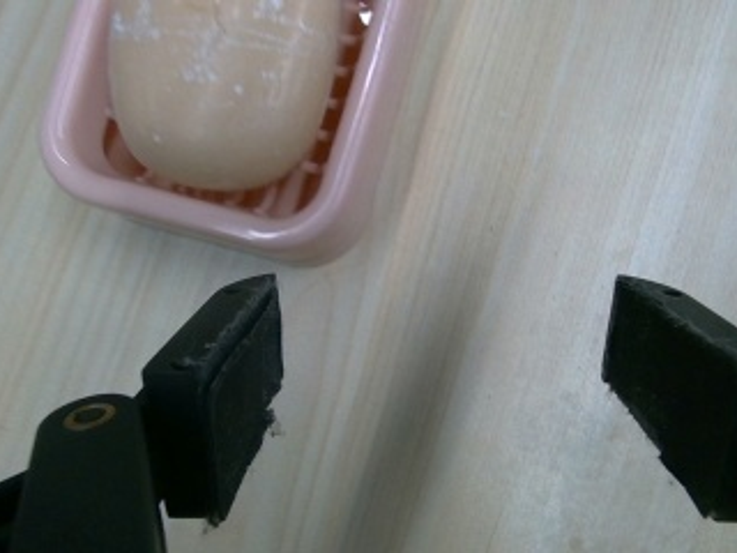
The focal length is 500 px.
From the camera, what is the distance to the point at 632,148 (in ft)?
0.498

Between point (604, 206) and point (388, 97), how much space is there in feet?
0.246

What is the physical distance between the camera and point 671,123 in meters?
0.151

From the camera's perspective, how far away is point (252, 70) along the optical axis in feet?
0.394

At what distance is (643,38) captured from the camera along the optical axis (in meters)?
0.154

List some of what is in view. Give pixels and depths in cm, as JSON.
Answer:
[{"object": "pink slatted soap dish", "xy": [339, 197], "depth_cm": 12.8}]

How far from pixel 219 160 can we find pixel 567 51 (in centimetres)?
11.3

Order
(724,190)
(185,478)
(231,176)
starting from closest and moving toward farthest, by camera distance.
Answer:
1. (185,478)
2. (231,176)
3. (724,190)

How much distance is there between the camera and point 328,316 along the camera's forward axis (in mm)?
158

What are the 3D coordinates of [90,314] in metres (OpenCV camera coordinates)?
(-0.088, 0.012, 0.165)

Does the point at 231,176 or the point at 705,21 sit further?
the point at 705,21

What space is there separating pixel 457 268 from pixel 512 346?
0.030 meters

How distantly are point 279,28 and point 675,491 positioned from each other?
17.1 cm

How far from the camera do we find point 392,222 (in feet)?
0.517

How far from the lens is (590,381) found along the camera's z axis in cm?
14.9

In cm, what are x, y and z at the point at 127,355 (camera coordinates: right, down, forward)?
(-7.6, 2.5, 16.3)

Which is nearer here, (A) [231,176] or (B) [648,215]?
(A) [231,176]

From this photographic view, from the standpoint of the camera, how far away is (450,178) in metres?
0.157
